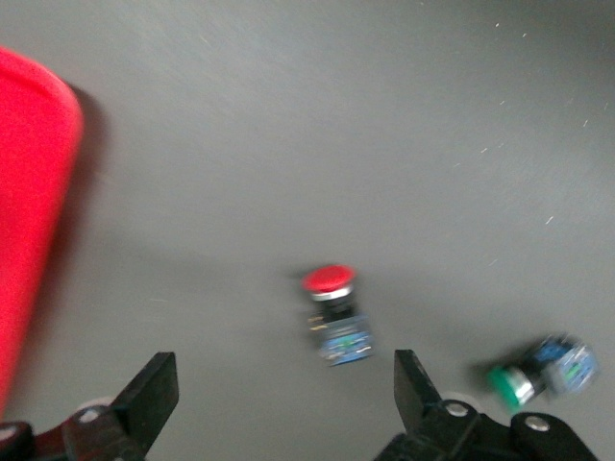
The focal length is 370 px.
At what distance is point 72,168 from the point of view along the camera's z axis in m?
0.308

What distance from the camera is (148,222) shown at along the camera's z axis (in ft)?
1.040

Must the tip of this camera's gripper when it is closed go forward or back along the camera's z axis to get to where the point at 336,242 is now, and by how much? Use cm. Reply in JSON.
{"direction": "forward", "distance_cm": 15.5}

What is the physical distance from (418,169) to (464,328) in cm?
14.9

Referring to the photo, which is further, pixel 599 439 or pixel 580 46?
pixel 599 439

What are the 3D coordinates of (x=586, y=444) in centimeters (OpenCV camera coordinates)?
(26.2, 19.9, 35.1)

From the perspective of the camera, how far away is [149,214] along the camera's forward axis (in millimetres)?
316

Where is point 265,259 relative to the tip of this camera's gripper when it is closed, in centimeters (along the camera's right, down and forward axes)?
(-2.8, -4.0, 15.9)

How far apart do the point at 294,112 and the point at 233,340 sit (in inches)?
8.10

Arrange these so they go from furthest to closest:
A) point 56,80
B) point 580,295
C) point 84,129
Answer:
point 580,295
point 84,129
point 56,80

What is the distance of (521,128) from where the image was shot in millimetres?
300

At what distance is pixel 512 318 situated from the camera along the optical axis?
12.98 inches

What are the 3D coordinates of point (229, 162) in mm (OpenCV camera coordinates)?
(-67, -59, 308)

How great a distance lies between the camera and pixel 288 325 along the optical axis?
33.4cm

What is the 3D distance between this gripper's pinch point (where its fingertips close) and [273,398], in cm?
20.5

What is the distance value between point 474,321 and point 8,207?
0.413m

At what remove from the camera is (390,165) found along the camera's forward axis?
1.006ft

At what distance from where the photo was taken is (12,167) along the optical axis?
305 millimetres

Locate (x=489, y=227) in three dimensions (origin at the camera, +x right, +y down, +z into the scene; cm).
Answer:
(15.2, -0.6, 31.5)

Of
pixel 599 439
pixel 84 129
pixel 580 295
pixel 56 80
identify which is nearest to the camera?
pixel 56 80

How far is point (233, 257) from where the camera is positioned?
12.71 inches

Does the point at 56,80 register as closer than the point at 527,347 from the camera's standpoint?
Yes

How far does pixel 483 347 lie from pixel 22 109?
43.9 centimetres

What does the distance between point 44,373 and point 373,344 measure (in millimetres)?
306

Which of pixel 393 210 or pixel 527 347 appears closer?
pixel 393 210

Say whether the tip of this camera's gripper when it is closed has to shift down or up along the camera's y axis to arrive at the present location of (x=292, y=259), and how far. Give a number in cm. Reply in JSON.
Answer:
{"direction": "up", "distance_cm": 4.1}

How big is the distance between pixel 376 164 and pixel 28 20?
294mm
